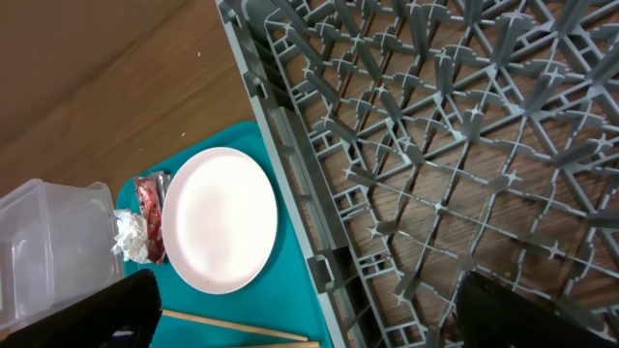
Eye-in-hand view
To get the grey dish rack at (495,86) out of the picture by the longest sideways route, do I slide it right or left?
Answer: left
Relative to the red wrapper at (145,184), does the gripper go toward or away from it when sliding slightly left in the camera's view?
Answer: toward
